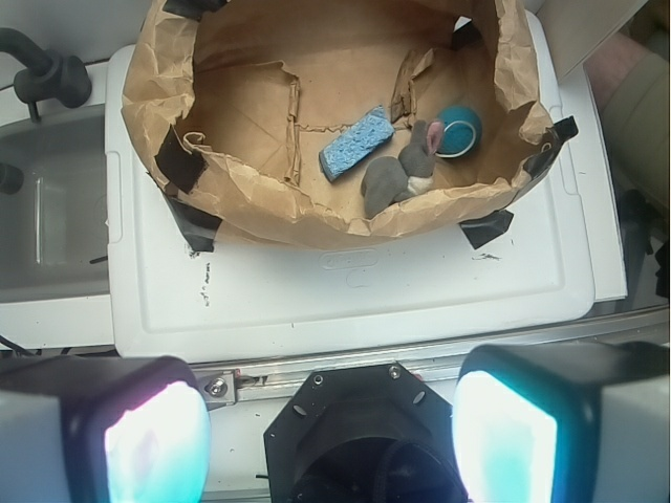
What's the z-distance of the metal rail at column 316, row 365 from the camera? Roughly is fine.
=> 29cm
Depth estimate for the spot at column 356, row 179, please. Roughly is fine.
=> 30cm
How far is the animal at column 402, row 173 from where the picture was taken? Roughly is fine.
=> 26cm
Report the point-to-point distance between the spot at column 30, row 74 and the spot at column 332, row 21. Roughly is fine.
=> 28cm
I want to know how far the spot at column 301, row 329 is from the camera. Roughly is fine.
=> 29cm
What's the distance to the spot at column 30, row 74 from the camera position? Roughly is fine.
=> 29cm
